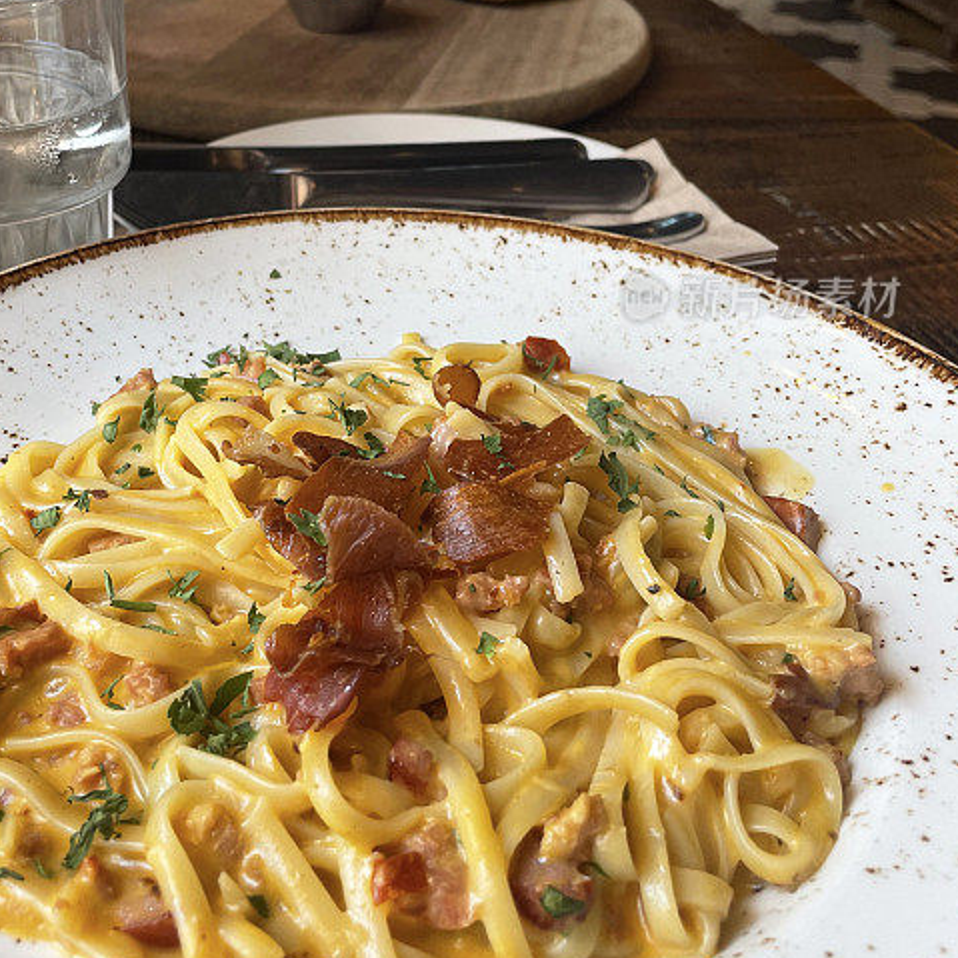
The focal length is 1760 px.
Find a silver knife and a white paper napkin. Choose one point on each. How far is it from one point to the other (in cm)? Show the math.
Silver knife: at (387, 191), depth ≈ 53.9 cm
White paper napkin: at (687, 201), depth ≈ 54.5 cm
Gap in the image plane ≈ 9.3 cm
Depth gap = 54.5 − 53.9 = 0.6 cm
Distance = √(gap in the image plane² + depth gap²) = √(9.3² + 0.6²) = 9.3 cm
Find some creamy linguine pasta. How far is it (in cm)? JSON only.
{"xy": [365, 689], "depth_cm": 37.4}
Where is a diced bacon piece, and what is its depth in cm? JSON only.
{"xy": [339, 649], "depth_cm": 36.6}
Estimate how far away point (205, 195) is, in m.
0.529
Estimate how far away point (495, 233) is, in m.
0.498
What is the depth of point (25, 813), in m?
0.357
